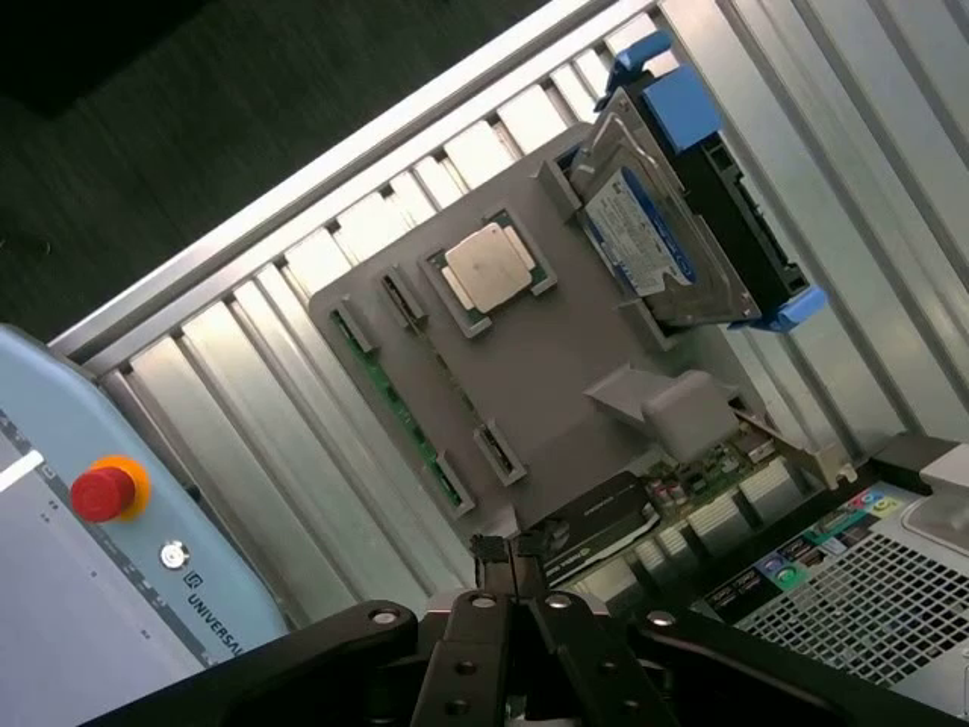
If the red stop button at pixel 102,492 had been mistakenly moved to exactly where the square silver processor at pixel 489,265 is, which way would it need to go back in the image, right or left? left
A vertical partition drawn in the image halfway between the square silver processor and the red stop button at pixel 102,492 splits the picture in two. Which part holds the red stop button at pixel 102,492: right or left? left
